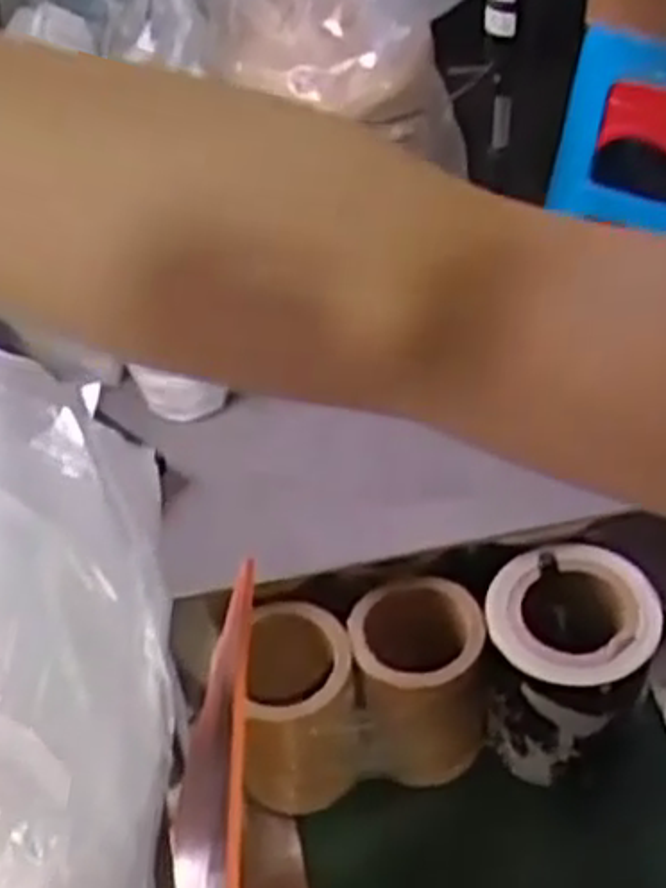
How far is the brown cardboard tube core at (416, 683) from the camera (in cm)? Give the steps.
Edge pixels: (407, 578), (442, 784)
Actual size ≈ 15.6 cm
Apparent size = √((442 − 407)² + (784 − 578)²) = 209 px
Focal length ≈ 1180 px
Depth = focal length × actual size / apparent size = 1180 × 15.6 / 209 = 88.1 cm
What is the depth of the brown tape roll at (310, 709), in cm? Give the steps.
Edge pixels: (301, 601), (299, 816)
Actual size ≈ 15.7 cm
Apparent size = √((301 − 299)² + (816 − 601)²) = 215 px
Depth = focal length × actual size / apparent size = 1180 × 15.7 / 215 = 86.2 cm
